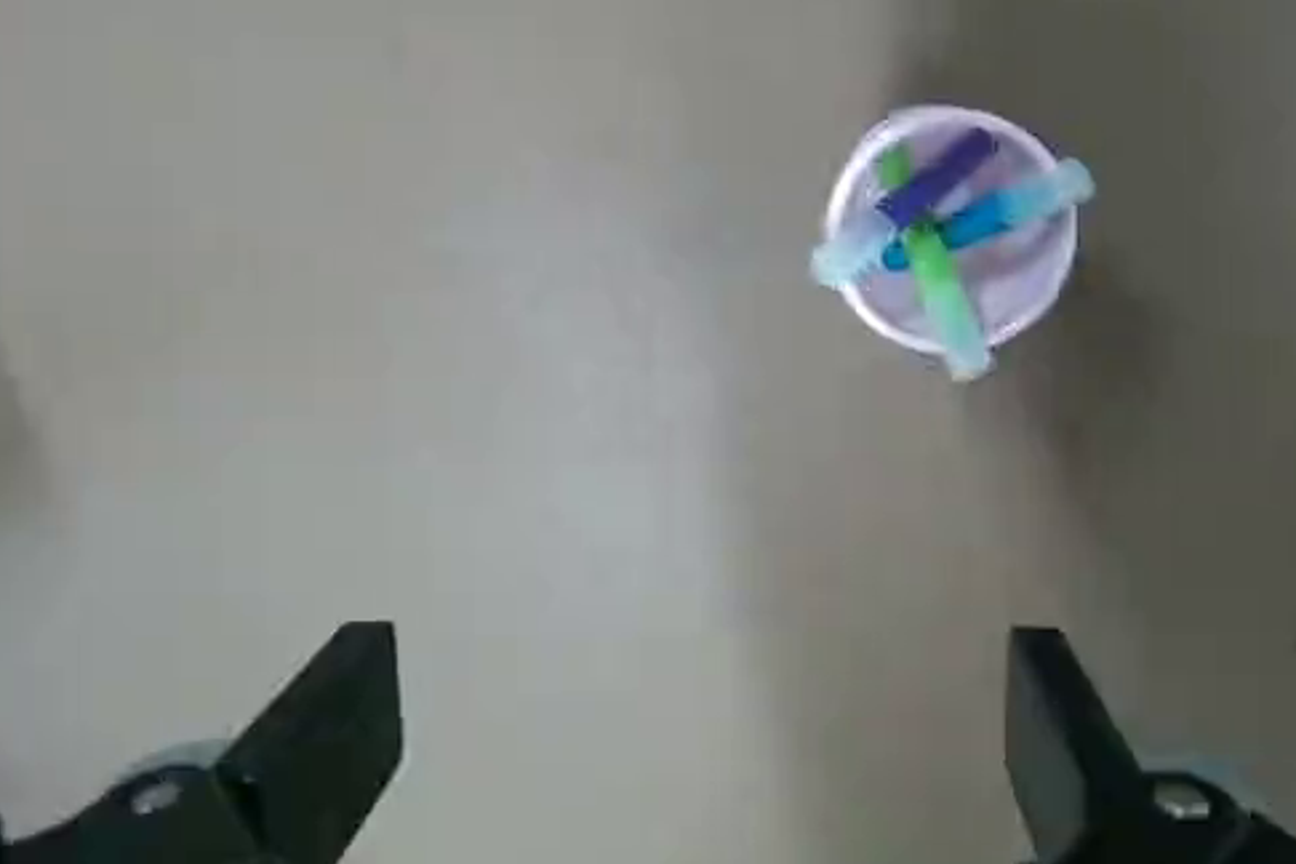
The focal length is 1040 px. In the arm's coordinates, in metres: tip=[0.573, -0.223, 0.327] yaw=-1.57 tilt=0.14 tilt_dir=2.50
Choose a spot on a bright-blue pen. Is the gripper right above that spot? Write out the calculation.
Bright-blue pen: at (1006, 217)
Spot straight below the gripper: (817, 247)
Error right in the picture ~ 0.073 m
Error up in the picture ~ 0.028 m
Picture right, in the arm's axes = (cos(yaw), sin(yaw)) = (cos(-1.57), sin(-1.57)) = (0.001, -1.000)
Picture up, in the arm's axes = (-sin(yaw), cos(yaw)) = (1.000, 0.001)
Move = error right * picture right + error up * picture up = 0.073 * (0.001, -1.000) + 0.028 * (1.000, 0.001) = (0.028, -0.073) m
New position = tip + move = (0.573, -0.223) + (0.028, -0.073) = (0.601, -0.296) m
Distance to move = sqrt(0.028**2 + (-0.073)**2) = 0.078 m
Lined up (within 0.02 m)? 0.078 >= 0.02, so no
